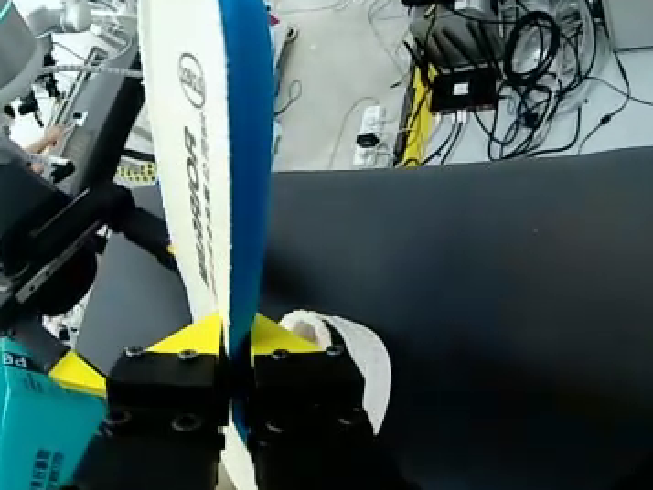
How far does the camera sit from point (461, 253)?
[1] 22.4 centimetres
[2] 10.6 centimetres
1
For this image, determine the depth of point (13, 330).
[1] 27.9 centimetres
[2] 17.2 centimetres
2
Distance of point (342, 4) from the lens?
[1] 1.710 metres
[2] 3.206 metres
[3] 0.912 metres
1
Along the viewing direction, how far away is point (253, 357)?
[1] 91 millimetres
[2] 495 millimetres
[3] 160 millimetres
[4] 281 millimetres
1
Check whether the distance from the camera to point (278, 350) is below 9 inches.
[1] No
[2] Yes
2
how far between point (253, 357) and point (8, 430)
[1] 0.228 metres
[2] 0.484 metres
2
